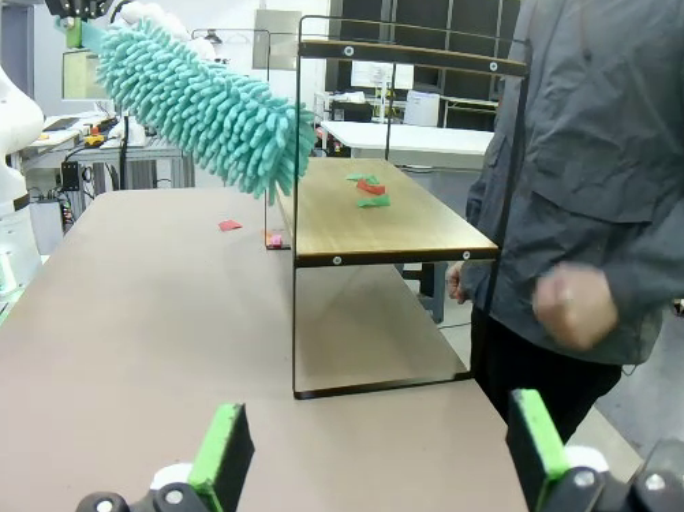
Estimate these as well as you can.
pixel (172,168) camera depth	2452 millimeters
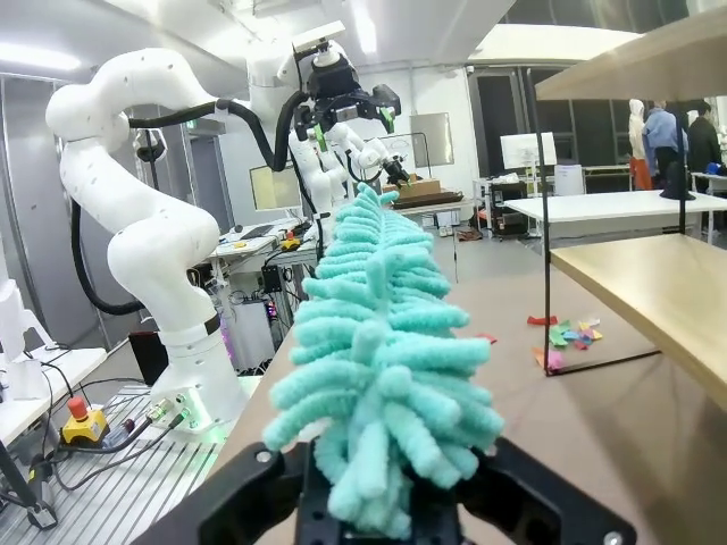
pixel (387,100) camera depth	541 millimeters
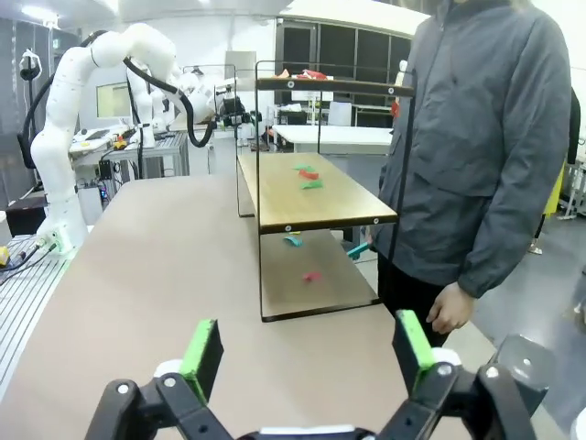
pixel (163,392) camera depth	89 millimeters
